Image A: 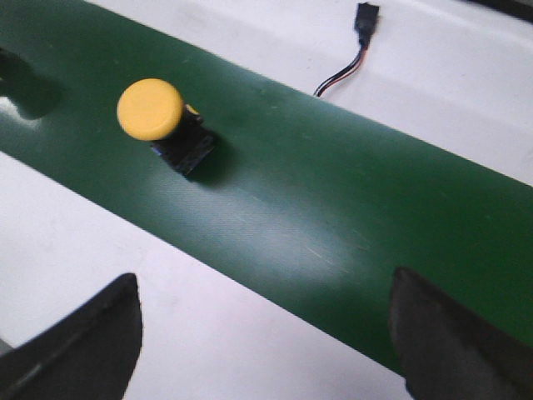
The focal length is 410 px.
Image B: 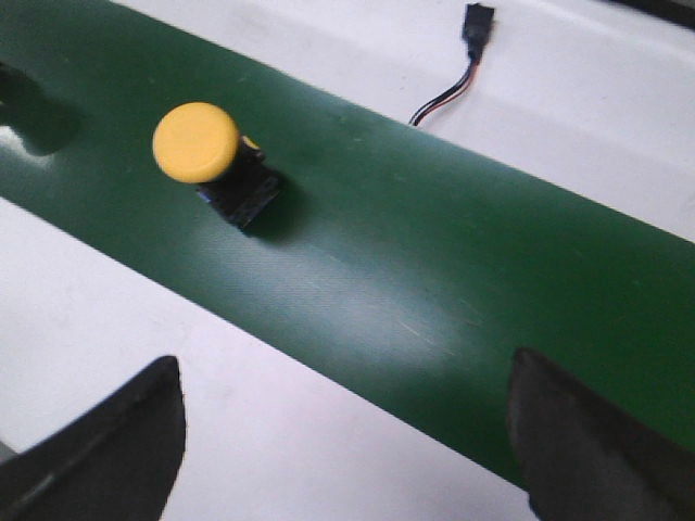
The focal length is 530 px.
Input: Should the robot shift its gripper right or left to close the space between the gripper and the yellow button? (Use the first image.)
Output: Left.
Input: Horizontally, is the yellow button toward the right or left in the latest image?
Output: Left.
